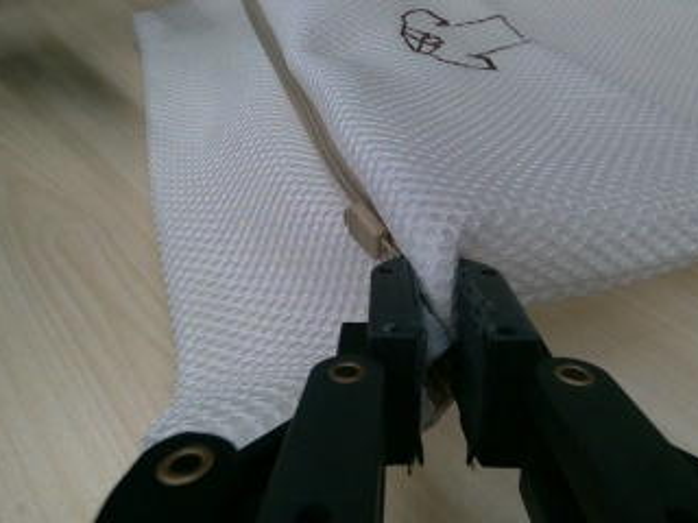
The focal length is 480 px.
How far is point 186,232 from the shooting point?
0.184 m

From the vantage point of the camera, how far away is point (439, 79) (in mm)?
192

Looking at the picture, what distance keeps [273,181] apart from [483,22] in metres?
0.146

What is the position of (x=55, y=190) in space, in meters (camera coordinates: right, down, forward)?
(-0.135, -0.033, 0.228)

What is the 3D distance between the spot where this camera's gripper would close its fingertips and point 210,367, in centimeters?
6.0

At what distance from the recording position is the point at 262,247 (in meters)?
0.163

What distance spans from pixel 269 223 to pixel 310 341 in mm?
57

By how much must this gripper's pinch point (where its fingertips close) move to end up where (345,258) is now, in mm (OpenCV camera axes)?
(-18, -7, 29)

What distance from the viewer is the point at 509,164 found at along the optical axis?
13.4cm

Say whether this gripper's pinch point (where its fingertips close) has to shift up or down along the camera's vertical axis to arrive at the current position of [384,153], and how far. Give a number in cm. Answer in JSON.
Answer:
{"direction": "up", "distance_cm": 3.6}

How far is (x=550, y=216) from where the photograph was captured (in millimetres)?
107

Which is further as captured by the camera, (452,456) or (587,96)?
(587,96)

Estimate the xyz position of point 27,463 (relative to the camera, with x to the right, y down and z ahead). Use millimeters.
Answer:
(-101, 64, 157)

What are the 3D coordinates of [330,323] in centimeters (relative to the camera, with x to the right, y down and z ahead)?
(-0.5, 1.7, 12.9)

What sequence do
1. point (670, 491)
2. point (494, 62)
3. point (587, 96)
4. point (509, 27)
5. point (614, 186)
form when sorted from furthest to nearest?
point (509, 27) → point (494, 62) → point (587, 96) → point (614, 186) → point (670, 491)

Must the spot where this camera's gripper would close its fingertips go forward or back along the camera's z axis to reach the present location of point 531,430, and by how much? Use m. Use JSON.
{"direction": "back", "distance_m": 0.044}

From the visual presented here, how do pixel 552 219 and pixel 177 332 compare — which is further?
pixel 177 332

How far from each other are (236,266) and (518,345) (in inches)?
4.48

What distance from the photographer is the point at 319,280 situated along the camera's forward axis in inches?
5.51

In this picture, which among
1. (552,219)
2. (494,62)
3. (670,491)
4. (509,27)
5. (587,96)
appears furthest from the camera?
(509,27)

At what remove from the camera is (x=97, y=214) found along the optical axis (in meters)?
0.215

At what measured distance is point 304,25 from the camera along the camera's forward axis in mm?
216

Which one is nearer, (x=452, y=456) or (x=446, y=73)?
(x=452, y=456)

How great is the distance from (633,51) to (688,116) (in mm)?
50

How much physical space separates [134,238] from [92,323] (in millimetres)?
39

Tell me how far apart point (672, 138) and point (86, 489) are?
22.5cm

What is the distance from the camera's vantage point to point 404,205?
0.106 m
